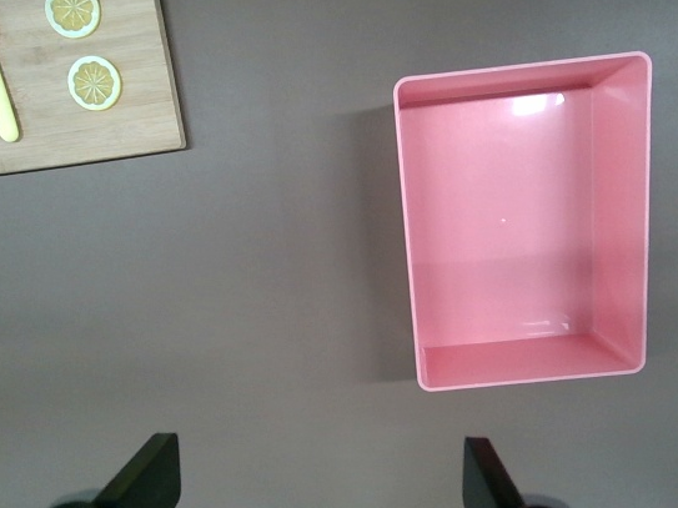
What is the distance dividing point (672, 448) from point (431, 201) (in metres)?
0.457

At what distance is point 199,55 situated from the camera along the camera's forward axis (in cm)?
56.4

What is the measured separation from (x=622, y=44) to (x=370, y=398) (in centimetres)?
51.2

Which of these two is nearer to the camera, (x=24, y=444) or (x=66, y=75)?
(x=66, y=75)

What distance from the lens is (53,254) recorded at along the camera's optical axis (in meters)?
0.616

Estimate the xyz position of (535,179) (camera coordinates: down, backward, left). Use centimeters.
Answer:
(-8.8, -56.1, -23.1)

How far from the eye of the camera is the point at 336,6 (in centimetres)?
54.5

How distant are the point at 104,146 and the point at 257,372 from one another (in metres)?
0.331

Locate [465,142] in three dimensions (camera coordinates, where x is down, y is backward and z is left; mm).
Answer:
(-129, -559, -147)

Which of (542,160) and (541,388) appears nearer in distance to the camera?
(542,160)

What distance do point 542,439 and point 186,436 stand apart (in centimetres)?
47.2

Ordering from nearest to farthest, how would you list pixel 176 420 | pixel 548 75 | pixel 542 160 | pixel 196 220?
pixel 548 75 < pixel 542 160 < pixel 196 220 < pixel 176 420

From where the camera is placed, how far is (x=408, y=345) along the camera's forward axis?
1.983 feet

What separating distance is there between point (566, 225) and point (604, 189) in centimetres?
5.8

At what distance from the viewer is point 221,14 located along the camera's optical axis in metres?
0.555

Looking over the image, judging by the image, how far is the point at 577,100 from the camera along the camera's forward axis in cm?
54.2

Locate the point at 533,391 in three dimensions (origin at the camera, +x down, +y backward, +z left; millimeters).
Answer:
(176, -603, -250)

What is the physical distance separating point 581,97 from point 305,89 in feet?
1.033

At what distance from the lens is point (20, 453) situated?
667 millimetres

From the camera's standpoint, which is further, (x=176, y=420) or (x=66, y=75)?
(x=176, y=420)

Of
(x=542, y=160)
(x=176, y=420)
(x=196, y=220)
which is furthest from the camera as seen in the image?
(x=176, y=420)

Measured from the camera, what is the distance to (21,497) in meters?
0.678

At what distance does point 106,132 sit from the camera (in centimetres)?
57.9
